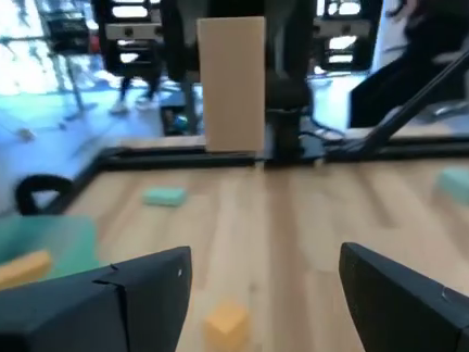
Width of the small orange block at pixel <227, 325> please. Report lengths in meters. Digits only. 0.044
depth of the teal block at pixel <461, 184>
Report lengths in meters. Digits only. 0.494
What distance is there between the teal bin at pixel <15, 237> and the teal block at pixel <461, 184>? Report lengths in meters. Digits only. 0.592
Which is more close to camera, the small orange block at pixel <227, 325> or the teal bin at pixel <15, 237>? small orange block
